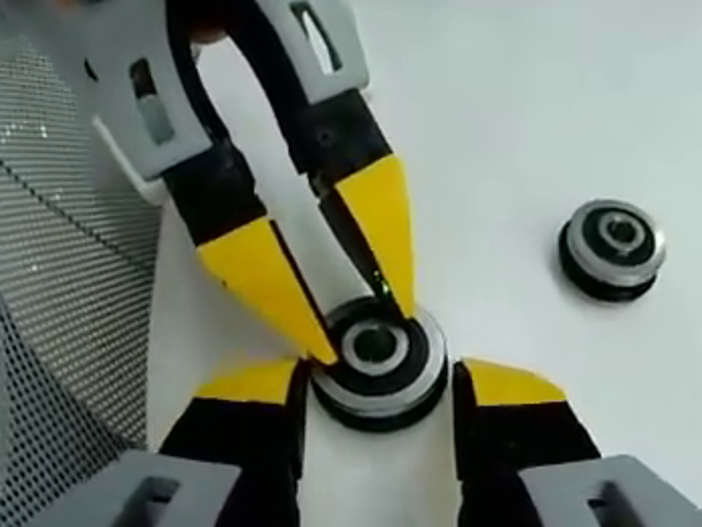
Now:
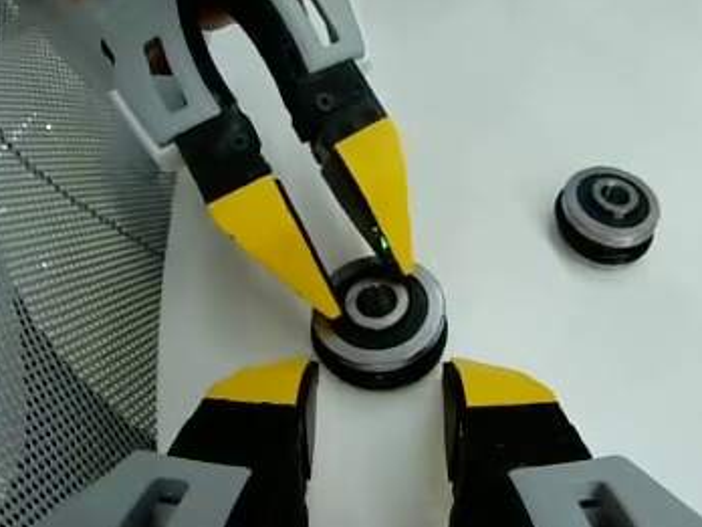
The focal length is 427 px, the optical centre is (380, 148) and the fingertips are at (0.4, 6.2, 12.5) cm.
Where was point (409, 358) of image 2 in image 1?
[408, 404]
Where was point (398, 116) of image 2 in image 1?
[401, 151]
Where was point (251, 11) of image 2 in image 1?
[247, 30]
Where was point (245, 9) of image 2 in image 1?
[240, 27]
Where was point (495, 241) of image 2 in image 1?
[497, 275]
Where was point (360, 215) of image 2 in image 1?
[360, 256]
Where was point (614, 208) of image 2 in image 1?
[619, 246]
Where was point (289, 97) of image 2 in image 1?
[286, 126]
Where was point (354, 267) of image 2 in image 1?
[352, 307]
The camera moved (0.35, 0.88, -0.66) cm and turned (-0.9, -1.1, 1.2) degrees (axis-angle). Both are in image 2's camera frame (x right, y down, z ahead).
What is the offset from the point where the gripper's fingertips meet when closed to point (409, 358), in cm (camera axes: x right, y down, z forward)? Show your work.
Same point in image 1: (408, 404)
Lens distortion: too large to triangulate
Depth ≈ 11.2 cm
Right of the camera ≈ 0.8 cm
Down from the camera ≈ 6.0 cm
Offset = (right, down, depth) - fingertips = (0.8, 6.0, 11.2) - (0.4, 6.2, 12.5) = (0.4, -0.2, -1.3) cm
Would closing now pinch that exact spot? yes
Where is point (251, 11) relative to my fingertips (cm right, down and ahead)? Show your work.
Same point in image 1: (247, 30)
Lens distortion: too large to triangulate
Depth ≈ 13.3 cm
Right of the camera ≈ -4.3 cm
Down from the camera ≈ -4.6 cm
Offset = (right, down, depth) - fingertips = (-4.3, -4.6, 13.3) - (0.4, 6.2, 12.5) = (-4.7, -10.8, 0.8) cm
Would closing now pinch that exact spot? no
